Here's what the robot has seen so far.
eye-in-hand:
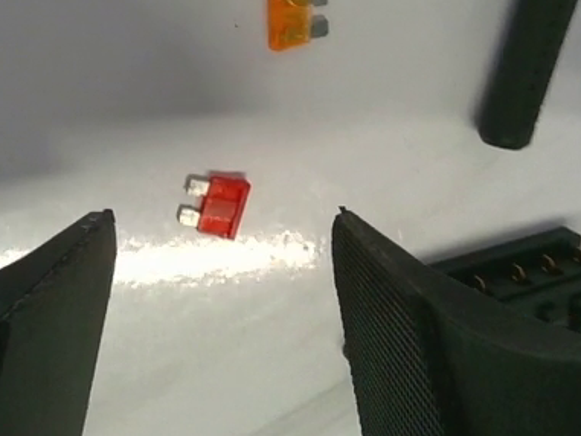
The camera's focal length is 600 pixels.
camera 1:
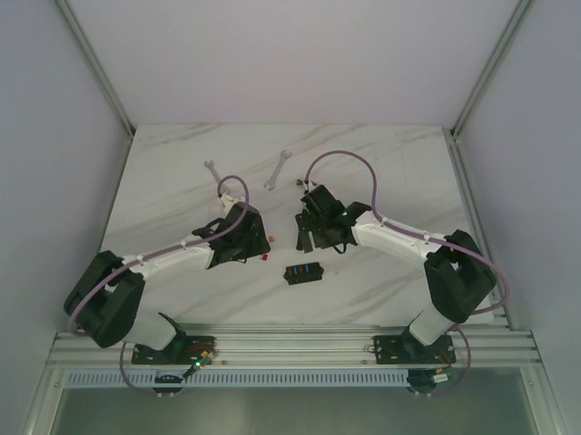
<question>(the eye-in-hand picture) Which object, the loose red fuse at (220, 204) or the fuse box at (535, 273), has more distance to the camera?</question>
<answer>the fuse box</answer>
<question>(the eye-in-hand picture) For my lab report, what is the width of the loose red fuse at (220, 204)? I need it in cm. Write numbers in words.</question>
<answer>two centimetres</answer>
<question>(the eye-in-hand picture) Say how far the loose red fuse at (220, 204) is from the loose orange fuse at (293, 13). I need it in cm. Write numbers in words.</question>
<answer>six centimetres</answer>
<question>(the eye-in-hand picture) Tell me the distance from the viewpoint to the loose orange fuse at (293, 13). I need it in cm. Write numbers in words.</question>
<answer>seventeen centimetres</answer>
